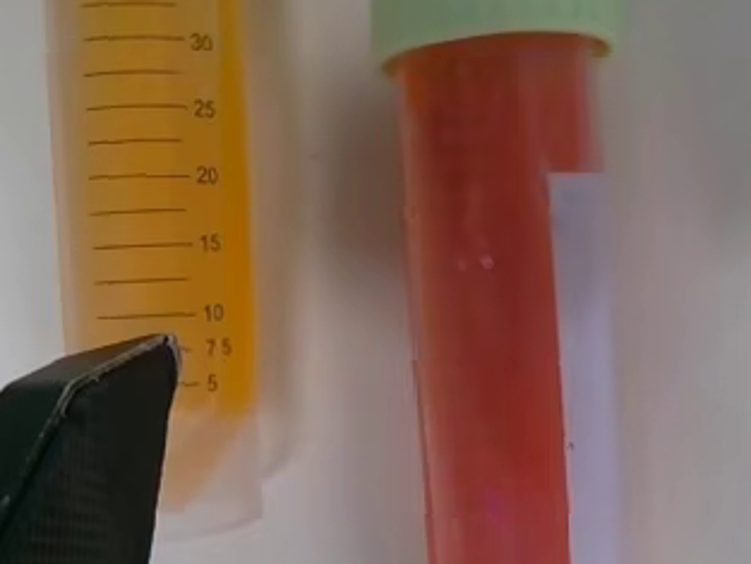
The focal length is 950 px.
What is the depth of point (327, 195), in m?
0.153
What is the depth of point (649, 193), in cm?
15.1
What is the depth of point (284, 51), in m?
0.154
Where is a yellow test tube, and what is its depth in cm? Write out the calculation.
Position in the image: (157, 106)
Edge pixels: (59, 136), (248, 119)
Apparent size = sqrt((248 - 59)**2 + (136 - 119)**2) = 190 px
Actual size ~ 2.7 cm
Depth = focal length * actual size / apparent size = 950 * 2.7 / 190 = 13.5 cm
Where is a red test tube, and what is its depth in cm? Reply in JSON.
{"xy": [509, 325], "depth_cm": 13.0}
